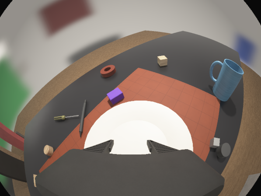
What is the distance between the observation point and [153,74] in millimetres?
336

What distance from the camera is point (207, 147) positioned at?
0.471 feet

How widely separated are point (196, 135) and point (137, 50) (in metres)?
0.511

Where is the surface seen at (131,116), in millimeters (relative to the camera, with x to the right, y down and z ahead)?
(3, 48, 233)

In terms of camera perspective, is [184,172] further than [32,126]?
No

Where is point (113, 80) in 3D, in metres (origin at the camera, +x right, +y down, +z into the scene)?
(-0.068, -0.067, 0.359)

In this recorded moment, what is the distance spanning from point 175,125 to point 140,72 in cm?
24.0

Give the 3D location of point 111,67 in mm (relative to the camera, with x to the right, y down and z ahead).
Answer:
(-82, -133, 393)

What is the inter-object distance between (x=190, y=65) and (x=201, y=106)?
216mm

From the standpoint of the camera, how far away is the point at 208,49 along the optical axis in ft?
1.384

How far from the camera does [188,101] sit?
23.2cm

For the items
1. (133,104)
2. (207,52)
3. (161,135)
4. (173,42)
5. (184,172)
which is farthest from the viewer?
(173,42)

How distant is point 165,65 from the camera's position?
0.357m

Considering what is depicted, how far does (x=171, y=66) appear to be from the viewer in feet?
1.142

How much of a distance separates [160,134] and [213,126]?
0.148m

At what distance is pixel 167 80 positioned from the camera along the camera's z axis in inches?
11.79

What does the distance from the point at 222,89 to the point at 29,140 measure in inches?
31.82

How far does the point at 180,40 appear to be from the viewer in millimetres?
541

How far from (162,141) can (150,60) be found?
352 millimetres

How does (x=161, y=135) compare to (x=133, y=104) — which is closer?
(x=161, y=135)

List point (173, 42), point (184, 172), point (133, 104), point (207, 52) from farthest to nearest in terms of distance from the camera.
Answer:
point (173, 42)
point (207, 52)
point (133, 104)
point (184, 172)

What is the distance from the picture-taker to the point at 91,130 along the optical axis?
0.218 metres

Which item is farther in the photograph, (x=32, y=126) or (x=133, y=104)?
(x=32, y=126)
